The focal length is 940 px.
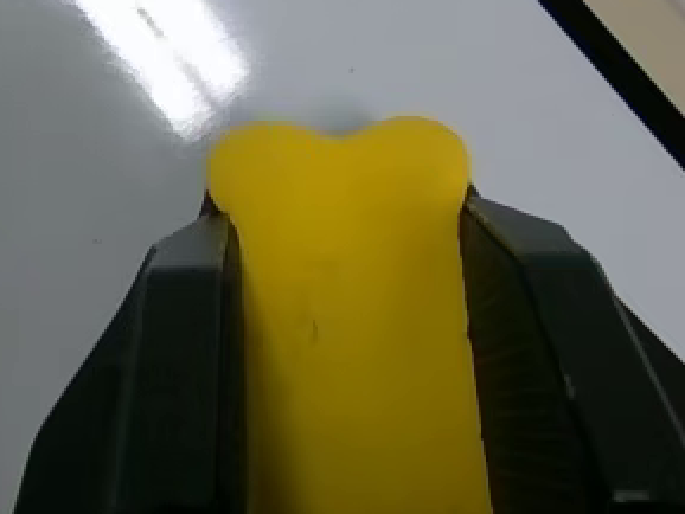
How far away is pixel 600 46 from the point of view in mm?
123

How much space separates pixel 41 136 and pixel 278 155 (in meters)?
0.032

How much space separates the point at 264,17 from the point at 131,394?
63mm

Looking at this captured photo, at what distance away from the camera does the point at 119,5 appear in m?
0.114

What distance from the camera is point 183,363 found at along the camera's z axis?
0.072m

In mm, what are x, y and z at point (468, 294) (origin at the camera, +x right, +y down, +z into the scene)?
(12, 4, 95)

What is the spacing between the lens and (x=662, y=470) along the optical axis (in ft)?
0.221

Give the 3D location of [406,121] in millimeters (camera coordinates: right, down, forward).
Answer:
(7, -15, 104)

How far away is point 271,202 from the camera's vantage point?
0.321ft

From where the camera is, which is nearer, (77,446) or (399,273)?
(77,446)

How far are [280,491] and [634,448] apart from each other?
35 mm

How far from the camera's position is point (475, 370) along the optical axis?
92mm

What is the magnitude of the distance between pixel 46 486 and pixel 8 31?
0.222 ft

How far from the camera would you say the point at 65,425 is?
6.7 centimetres

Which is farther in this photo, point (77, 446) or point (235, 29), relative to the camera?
point (235, 29)

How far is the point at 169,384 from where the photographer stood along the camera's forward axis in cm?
7.0

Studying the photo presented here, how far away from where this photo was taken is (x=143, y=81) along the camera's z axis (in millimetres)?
114

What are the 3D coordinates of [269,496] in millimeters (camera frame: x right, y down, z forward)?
(-7, 22, 89)

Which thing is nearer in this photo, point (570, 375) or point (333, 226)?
point (570, 375)

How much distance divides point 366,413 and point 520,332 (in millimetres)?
20
